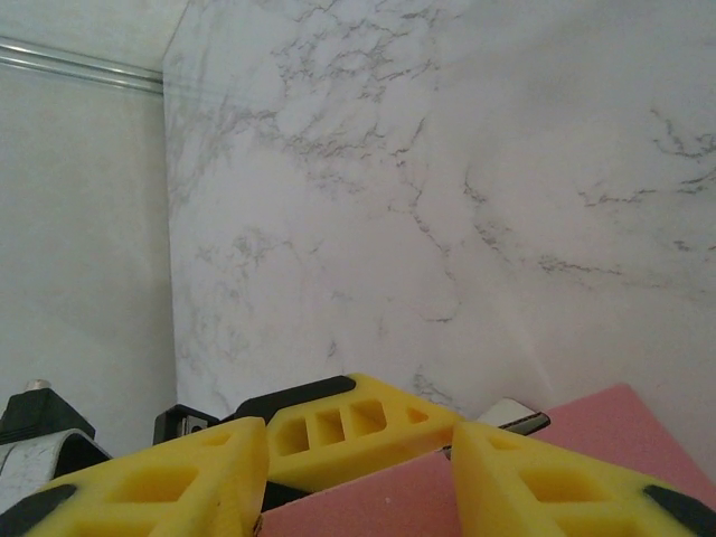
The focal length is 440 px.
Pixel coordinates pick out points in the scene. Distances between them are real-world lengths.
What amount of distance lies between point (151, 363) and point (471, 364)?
66.1 centimetres

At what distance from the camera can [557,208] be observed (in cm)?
16.6

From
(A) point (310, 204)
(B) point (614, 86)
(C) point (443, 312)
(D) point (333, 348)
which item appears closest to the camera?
(B) point (614, 86)

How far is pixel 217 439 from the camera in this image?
0.081 m

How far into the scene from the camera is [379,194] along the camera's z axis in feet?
0.833

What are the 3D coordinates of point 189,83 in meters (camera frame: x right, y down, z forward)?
(-0.221, -0.248, 0.575)

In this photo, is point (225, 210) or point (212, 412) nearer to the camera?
point (225, 210)

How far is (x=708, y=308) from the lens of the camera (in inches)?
5.07

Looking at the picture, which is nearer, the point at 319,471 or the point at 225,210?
the point at 319,471

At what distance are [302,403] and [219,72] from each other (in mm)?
444

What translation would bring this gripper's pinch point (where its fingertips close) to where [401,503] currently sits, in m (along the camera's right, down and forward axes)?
(0.009, 0.014, 0.002)

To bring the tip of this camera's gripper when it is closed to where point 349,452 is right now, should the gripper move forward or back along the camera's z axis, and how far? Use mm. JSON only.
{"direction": "forward", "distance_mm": 26}

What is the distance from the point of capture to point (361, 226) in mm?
269

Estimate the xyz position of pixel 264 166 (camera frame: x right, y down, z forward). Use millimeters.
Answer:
(-82, -93, 385)

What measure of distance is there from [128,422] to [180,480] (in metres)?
0.737

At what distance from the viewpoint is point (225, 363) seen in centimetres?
48.2

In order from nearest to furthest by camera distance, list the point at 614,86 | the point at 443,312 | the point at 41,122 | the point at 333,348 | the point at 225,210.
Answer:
the point at 614,86
the point at 443,312
the point at 333,348
the point at 225,210
the point at 41,122

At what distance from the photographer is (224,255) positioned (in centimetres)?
47.7

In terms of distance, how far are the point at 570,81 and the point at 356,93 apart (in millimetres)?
141

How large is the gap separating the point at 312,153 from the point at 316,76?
54 millimetres

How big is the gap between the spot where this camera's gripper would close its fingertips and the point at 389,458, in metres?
0.032

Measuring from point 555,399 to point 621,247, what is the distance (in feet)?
0.205

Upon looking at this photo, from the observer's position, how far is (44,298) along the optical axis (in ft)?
2.120

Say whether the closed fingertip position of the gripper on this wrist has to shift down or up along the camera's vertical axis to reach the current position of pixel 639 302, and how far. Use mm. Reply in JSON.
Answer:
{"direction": "up", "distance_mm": 26}

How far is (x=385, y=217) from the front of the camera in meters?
0.251

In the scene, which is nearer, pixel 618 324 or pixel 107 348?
pixel 618 324

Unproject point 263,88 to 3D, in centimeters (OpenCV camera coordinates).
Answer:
(-8.2, -16.0, 38.3)
